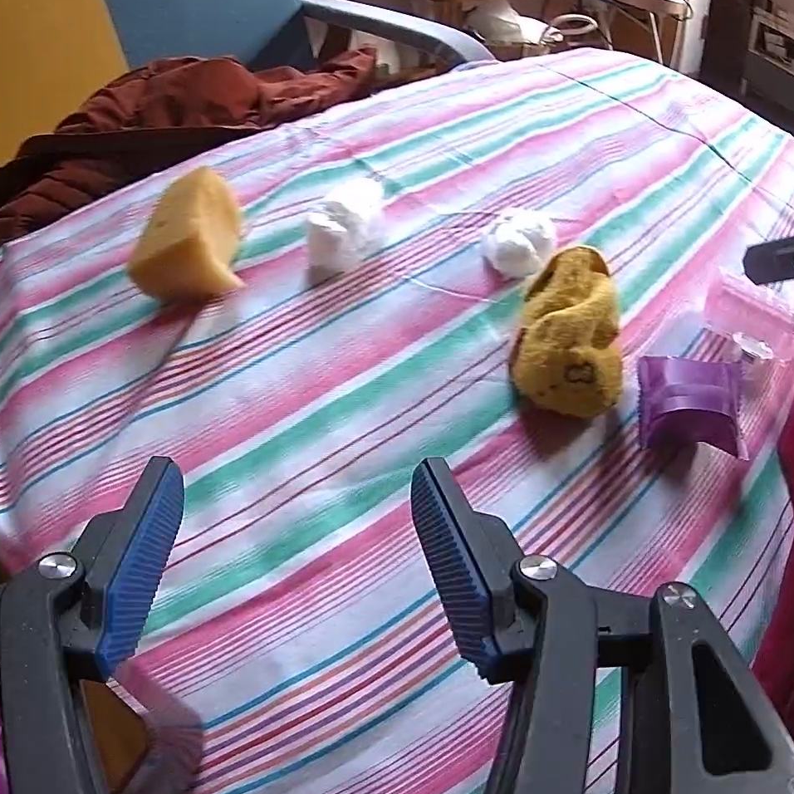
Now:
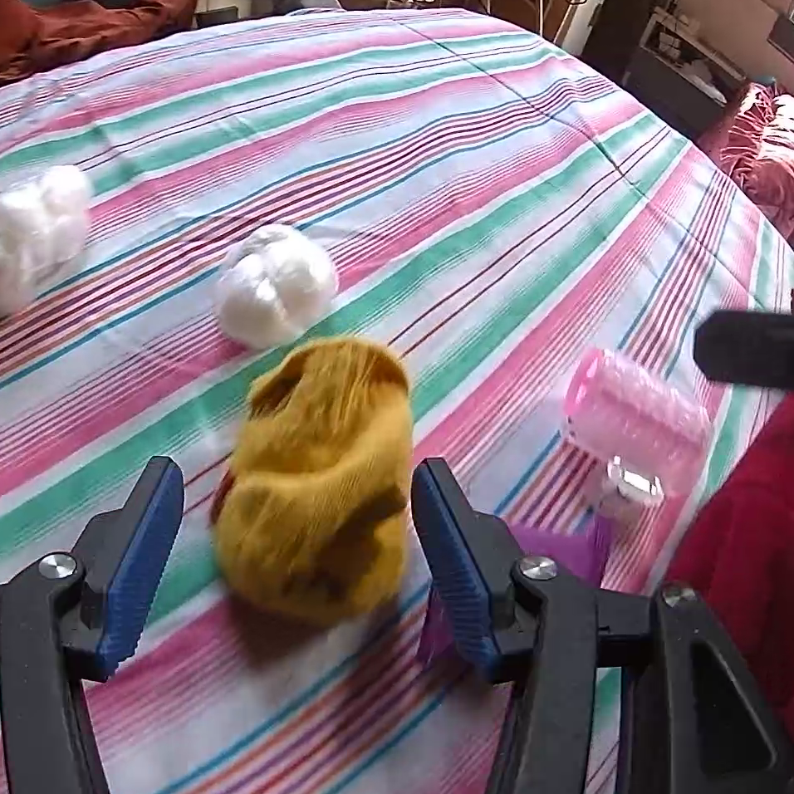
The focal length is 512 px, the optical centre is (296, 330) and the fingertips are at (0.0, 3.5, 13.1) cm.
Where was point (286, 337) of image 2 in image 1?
[536, 266]
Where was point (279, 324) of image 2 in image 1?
[532, 258]
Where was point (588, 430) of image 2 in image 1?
[719, 320]
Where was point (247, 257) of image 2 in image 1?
[504, 224]
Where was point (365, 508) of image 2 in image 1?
[602, 324]
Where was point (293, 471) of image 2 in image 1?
[563, 308]
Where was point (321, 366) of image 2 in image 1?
[567, 259]
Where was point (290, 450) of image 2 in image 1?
[559, 300]
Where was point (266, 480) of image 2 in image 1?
[550, 314]
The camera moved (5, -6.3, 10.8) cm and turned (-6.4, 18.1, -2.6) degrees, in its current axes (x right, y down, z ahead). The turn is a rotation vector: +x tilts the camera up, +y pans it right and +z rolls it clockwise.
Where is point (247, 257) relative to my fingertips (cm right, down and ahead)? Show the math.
In image 1: (504, 224)
Lens distortion: too large to triangulate
Depth by eye: about 17.8 cm
Right of the camera = (x - centre x) * depth / focal length = (247 - 296) * 17.8 / 512 = -1.7 cm
Down from the camera = (y - centre y) * depth / focal length = (257 - 330) * 17.8 / 512 = -2.5 cm
Offset = (right, down, depth) - fingertips = (-1.7, -2.5, 17.8) - (0.0, 3.5, 13.1) = (-1.7, -6.0, 4.7) cm
Between the fingers? no
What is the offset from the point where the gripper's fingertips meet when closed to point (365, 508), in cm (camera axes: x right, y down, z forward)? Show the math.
In image 1: (602, 324)
Lens distortion: noticeable, but triangulation still works here
Corrected for the turn = (602, 324) rotated by (6.4, -18.1, 2.6) degrees = (414, 279)
Disparity in y = 279 - 508 = -229 px
Pixels from centre = 279 - 330 = -51 px
Depth = (focal length * move down - pixels from centre * move ahead) / disparity = (512 * (-6.3) - (-51) * 10.8) / (-229) = (-3225.6 - (-550.8)) / (-229) = -2674.8 / (-229) = 11.7 cm
Right of the camera: about 1.7 cm
Down from the camera: about 4.3 cm
Offset = (right, down, depth) - fingertips = (1.7, 4.3, 11.7) - (0.0, 3.5, 13.1) = (1.7, 0.8, -1.4) cm
Between the fingers? yes
